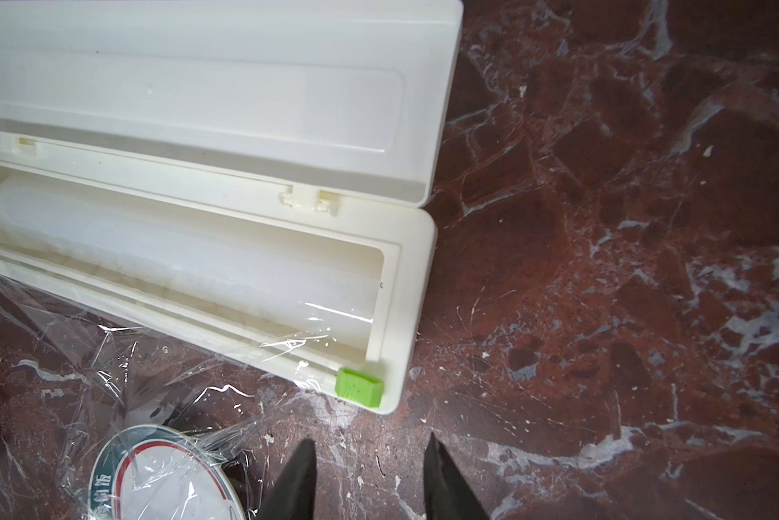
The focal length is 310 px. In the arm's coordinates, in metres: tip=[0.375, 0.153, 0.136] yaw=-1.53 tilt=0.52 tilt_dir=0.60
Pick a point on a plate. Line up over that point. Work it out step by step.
Plate: pixel (162, 500)
Where the gripper would land: (400, 391)
Error right in the picture ≈ -0.233 m
Error up in the picture ≈ -0.149 m
Picture right, in the arm's axes = (cos(yaw), sin(yaw)) = (cos(-1.53), sin(-1.53)) = (0.041, -0.999)
Picture up, in the arm's axes = (-sin(yaw), cos(yaw)) = (0.999, 0.041)
Move = error right × picture right + error up × picture up = -0.233 × (0.041, -0.999) + (-0.149) × (0.999, 0.041) = (-0.158, 0.227) m
Target = tip + move = (0.375, 0.153) + (-0.158, 0.227) = (0.217, 0.380) m
Length of the move = √((-0.158)² + 0.227²) = 0.277 m
Lined up before moving (within 0.02 m)? 0.277 ≥ 0.02, so no
